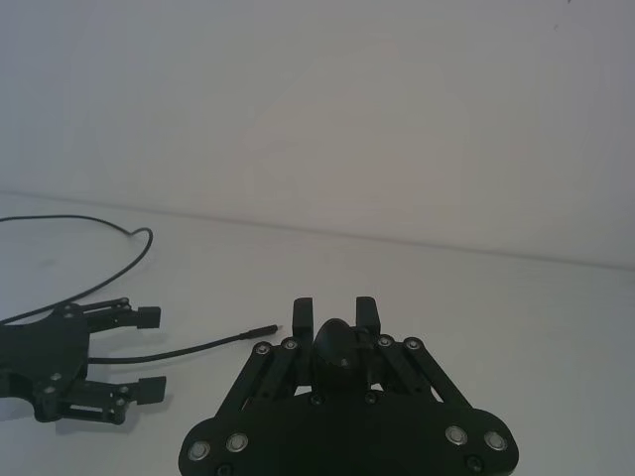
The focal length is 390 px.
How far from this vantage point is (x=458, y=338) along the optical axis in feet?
1.171

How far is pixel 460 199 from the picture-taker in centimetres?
55.3

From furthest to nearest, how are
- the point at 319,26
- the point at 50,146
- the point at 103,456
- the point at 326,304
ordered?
the point at 50,146
the point at 319,26
the point at 326,304
the point at 103,456

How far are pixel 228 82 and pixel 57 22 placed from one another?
0.895 ft

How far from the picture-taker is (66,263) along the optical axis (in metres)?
0.508

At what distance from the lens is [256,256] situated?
519 mm

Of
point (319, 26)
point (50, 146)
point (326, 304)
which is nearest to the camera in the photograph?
point (326, 304)

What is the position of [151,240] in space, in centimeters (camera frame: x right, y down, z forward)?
(-24.3, 0.4, 56.1)

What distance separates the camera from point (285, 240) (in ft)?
1.827

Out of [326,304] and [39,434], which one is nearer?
[39,434]

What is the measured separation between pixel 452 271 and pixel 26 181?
0.773m

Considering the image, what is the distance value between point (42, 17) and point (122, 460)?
63.0 centimetres

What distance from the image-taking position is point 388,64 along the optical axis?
49.5cm

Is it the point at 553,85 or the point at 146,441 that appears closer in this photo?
the point at 146,441

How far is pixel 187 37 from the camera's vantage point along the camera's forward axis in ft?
1.766

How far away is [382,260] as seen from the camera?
498mm

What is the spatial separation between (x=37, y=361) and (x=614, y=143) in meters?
0.613

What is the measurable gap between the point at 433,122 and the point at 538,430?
376 millimetres

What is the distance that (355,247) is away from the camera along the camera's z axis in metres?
0.534

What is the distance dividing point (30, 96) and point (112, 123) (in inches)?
5.84

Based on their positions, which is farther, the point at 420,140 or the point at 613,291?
the point at 420,140

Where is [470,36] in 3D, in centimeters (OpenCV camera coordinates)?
(18.0, -24.0, 46.0)

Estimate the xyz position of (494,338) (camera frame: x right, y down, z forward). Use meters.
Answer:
(0.161, 0.093, 0.356)
